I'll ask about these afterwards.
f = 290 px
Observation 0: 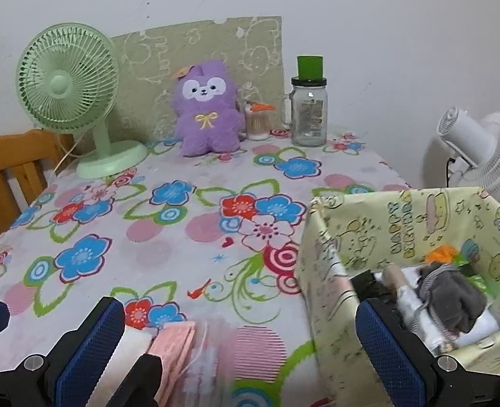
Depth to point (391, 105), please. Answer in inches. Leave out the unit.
27.6
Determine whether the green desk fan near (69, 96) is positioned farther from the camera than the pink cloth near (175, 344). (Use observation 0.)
yes
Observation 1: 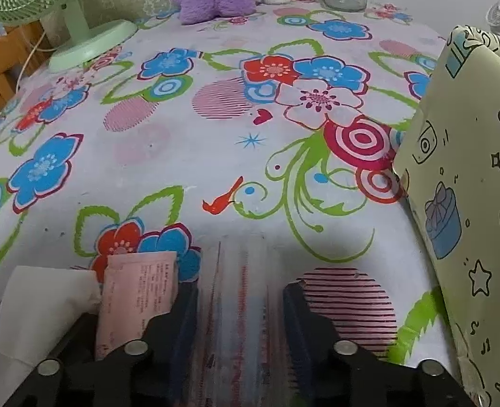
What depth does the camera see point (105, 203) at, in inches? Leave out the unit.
6.9
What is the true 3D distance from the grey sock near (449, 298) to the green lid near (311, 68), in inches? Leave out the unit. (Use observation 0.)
19.2
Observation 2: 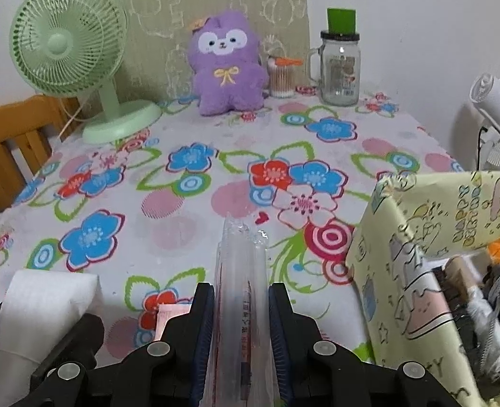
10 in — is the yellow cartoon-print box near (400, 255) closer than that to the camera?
yes
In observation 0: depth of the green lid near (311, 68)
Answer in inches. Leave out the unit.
20.6
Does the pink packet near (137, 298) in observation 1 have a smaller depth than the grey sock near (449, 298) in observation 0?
yes
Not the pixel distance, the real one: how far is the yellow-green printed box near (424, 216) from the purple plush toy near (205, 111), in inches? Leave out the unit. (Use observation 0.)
17.9
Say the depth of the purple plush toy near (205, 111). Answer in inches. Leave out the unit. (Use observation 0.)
22.3
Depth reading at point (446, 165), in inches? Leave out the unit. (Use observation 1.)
3.9
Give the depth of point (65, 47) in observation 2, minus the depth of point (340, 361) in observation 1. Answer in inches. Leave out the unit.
10.5
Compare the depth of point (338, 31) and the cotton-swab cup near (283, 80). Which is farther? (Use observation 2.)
cotton-swab cup near (283, 80)
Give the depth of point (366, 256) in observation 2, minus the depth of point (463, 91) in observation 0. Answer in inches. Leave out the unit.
-19.1
